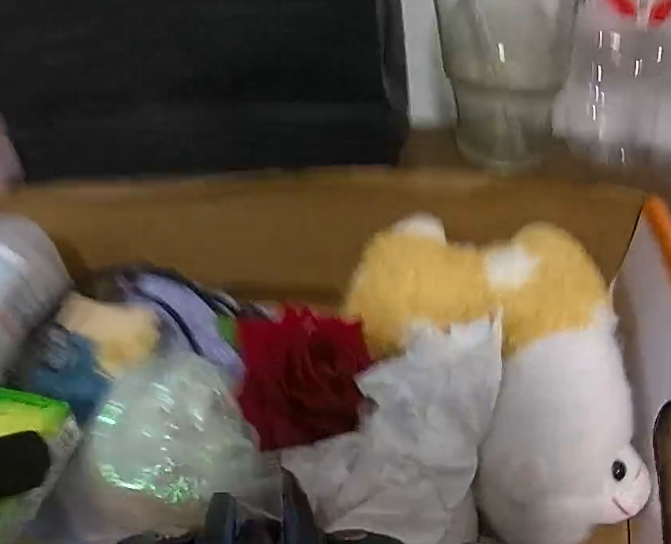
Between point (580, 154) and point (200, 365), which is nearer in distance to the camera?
point (200, 365)

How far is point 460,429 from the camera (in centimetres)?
17.9

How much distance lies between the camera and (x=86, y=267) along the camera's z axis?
277mm

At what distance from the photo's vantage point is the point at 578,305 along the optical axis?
19.6 cm

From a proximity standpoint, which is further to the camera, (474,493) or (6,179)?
(6,179)

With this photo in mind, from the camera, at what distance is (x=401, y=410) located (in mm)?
181

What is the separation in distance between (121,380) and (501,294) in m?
0.136

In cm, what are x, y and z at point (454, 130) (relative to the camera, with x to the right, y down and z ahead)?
(8.3, -9.9, 39.7)

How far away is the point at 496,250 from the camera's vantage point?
0.217 metres

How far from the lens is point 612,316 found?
20.0cm

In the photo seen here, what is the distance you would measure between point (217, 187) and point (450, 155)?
0.184 m

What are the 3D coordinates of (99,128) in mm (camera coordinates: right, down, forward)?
(-143, -94, 340)

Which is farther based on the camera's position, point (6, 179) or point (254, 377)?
point (6, 179)

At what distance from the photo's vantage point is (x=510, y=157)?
1.169ft

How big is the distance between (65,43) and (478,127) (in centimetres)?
25.1

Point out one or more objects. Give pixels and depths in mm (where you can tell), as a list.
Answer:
- empty glass [502, 76]
- yellow-and-white plush toy [533, 369]: 186 mm
- crinkled clear bag [170, 432]

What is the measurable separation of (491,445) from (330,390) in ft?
0.182

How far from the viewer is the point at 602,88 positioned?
0.332 meters
